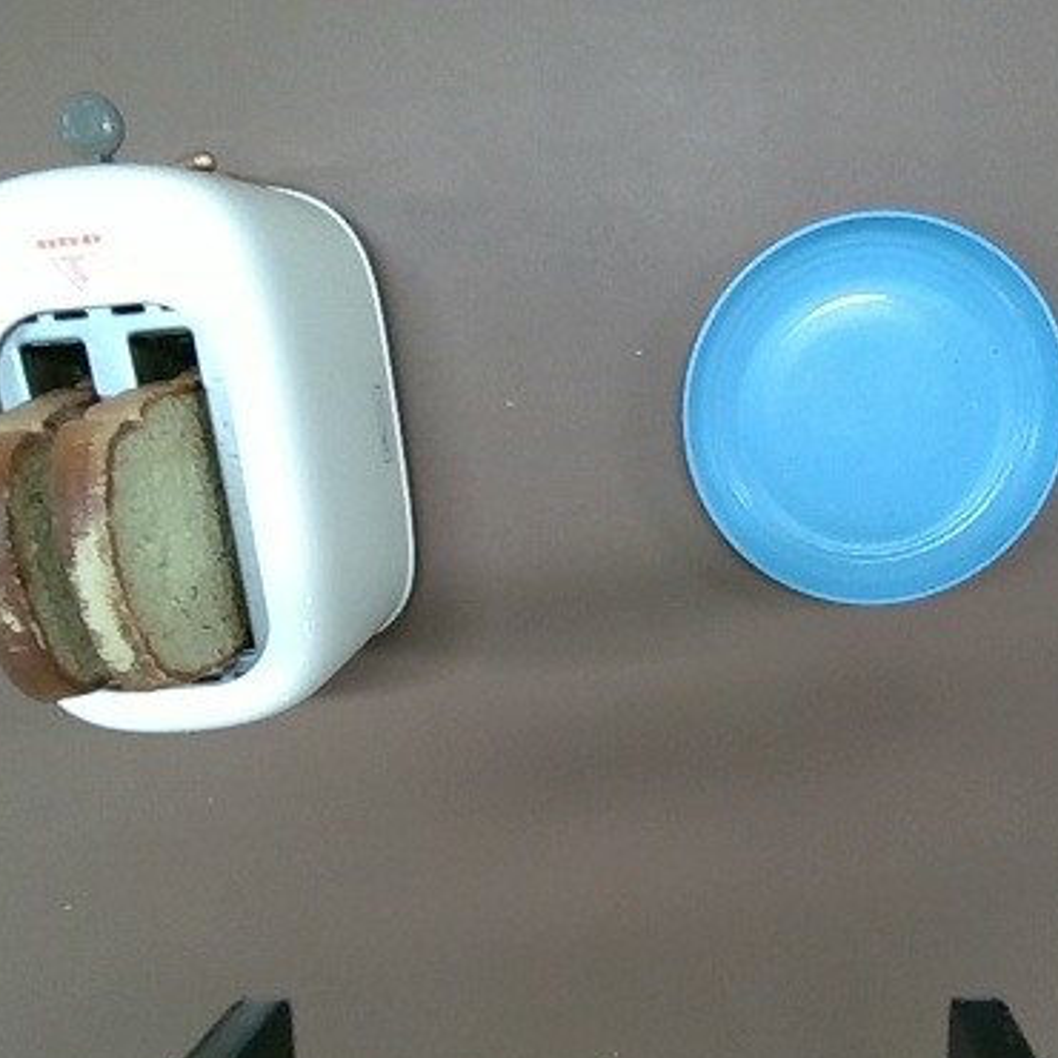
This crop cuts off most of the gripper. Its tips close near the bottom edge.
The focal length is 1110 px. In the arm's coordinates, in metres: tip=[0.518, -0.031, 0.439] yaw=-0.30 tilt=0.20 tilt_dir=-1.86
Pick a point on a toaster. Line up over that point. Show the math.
Toaster: at (118, 275)
Where the gripper would land: (673, 482)
Gap right in the picture ≈ -0.201 m
Gap up in the picture ≈ 0.111 m
Picture right, in the arm's axes = (cos(yaw), sin(yaw)) = (cos(-0.30), sin(-0.30)) = (0.955, -0.296)
Picture up, in the arm's axes = (-sin(yaw), cos(yaw)) = (0.296, 0.955)
Move = gap right · picture right + gap up · picture up = -0.201 · (0.955, -0.296) + 0.111 · (0.296, 0.955) = (-0.159, 0.166) m
Target = tip + move = (0.518, -0.031) + (-0.159, 0.166) = (0.359, 0.135) m
Length of the move = √((-0.159)² + 0.166²) = 0.230 m
Lined up before moving (within 0.02 m)? 0.230 ≥ 0.02, so no
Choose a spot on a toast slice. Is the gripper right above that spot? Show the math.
Toast slice: at (144, 513)
Where the gripper would land: (673, 482)
Gap right in the picture ≈ -0.184 m
Gap up in the picture ≈ 0.030 m (as if seen from straight overhead; perspective puts the point's pixel below the landing spot)
Picture right, in the arm's axes = (cos(yaw), sin(yaw)) = (cos(-0.30), sin(-0.30)) = (0.955, -0.296)
Picture up, in the arm's axes = (-sin(yaw), cos(yaw)) = (0.296, 0.955)
Move = gap right · picture right + gap up · picture up = -0.184 · (0.955, -0.296) + 0.030 · (0.296, 0.955) = (-0.167, 0.083) m
Target = tip + move = (0.518, -0.031) + (-0.167, 0.083) = (0.351, 0.052) m
Length of the move = √((-0.167)² + 0.083²) = 0.186 m
Lined up (within 0.02 m)? 0.186 ≥ 0.02, so no
